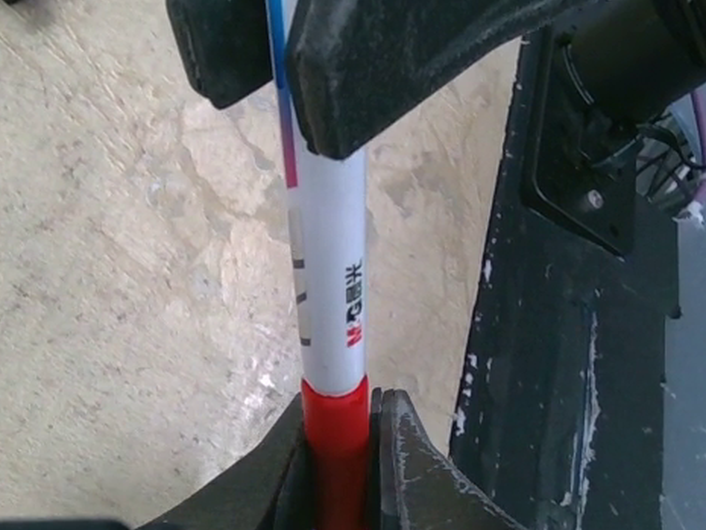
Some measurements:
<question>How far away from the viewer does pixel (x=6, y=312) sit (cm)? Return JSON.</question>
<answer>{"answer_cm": 17.8}</answer>
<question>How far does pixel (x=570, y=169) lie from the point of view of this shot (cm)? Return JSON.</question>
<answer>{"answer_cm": 31.8}</answer>
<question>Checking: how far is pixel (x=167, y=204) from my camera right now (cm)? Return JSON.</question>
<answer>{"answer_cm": 21.4}</answer>
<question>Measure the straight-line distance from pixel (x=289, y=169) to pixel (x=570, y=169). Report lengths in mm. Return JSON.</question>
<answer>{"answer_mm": 267}</answer>
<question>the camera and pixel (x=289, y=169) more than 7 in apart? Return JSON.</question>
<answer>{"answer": false}</answer>
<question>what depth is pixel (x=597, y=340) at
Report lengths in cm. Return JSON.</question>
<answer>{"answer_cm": 29.3}</answer>
